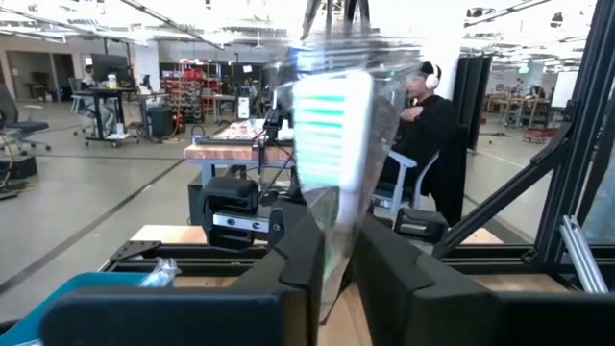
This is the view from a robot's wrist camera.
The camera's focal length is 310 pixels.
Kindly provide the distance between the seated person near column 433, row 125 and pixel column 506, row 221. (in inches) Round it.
It comes to 57 in.

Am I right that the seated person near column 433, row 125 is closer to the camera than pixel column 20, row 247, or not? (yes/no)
Yes

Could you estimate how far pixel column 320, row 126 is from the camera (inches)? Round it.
Roughly 3 in.

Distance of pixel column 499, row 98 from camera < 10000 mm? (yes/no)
Yes

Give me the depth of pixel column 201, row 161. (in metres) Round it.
I'd say 1.48 m.

